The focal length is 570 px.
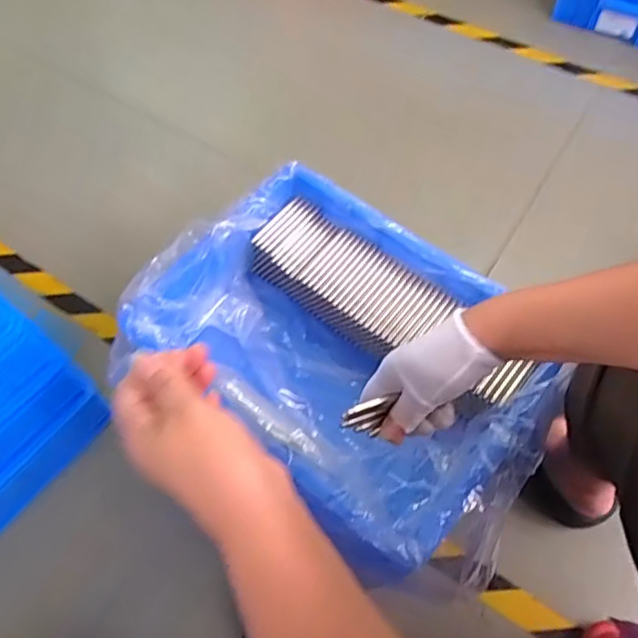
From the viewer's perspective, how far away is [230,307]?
2.424ft

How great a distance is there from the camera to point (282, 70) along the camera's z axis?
1.460m

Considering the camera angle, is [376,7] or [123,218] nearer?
[123,218]

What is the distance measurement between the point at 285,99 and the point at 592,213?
0.825 m

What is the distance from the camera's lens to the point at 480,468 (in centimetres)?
53.2

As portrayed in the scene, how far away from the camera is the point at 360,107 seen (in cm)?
143.3

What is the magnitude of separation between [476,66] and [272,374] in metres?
0.954

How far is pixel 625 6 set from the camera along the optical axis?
3.961 ft

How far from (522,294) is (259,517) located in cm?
25.6

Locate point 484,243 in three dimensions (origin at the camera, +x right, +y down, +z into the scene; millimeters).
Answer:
(435, -198, 1489)

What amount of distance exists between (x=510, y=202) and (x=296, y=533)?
1.278 m

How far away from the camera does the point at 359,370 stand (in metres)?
0.701

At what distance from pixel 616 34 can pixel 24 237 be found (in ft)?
4.362

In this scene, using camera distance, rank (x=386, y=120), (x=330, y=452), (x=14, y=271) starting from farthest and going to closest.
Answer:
(x=386, y=120), (x=14, y=271), (x=330, y=452)

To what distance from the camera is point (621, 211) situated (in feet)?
4.344

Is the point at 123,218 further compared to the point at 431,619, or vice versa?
the point at 123,218

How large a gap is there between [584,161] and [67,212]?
3.632 ft

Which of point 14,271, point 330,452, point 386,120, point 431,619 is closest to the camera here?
point 330,452

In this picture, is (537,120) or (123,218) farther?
(537,120)

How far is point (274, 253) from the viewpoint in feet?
2.307

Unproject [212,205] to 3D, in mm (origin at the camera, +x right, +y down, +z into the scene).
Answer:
(-204, -218, 1082)

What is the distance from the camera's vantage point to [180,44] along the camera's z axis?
4.777ft

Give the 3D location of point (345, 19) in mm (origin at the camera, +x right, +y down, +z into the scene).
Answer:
(64, -707, 1335)
